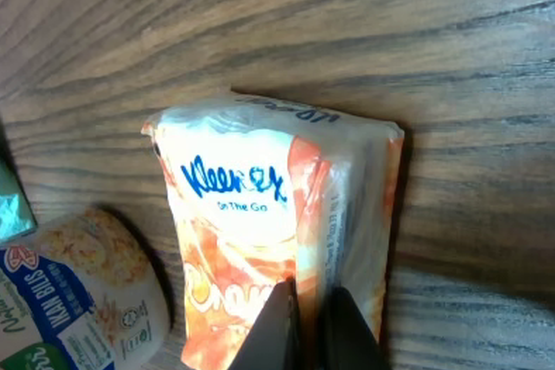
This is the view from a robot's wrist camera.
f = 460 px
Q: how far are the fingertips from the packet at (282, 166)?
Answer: Around 0.032 meters
